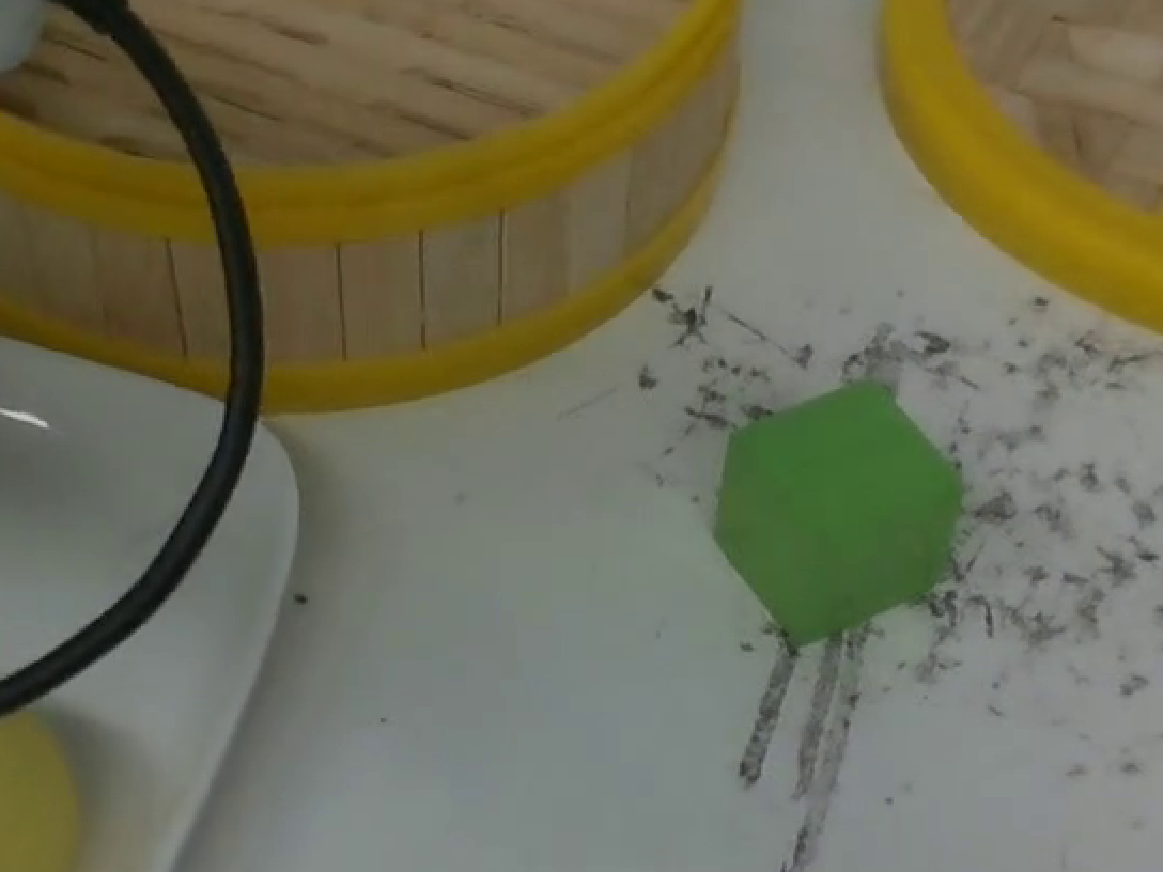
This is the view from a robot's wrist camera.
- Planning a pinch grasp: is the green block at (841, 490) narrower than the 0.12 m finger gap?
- yep
